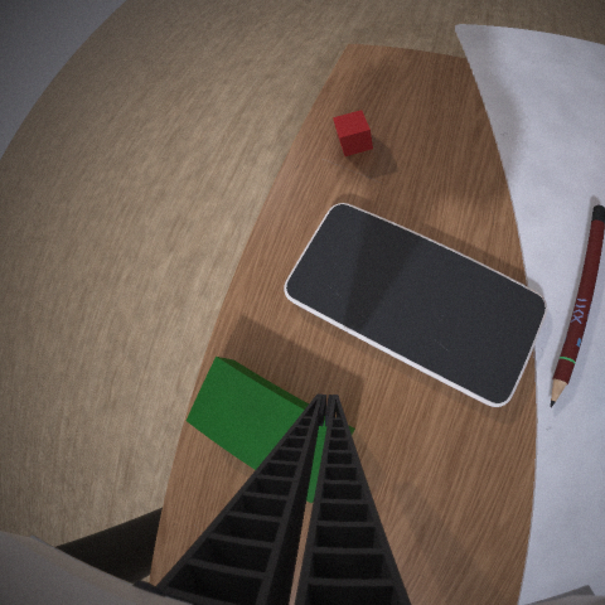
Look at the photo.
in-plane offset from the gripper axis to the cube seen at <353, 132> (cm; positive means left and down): (-1.2, -14.7)
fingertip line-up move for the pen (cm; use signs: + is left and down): (-14.6, -4.0)
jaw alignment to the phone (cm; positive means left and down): (-4.8, -3.9)
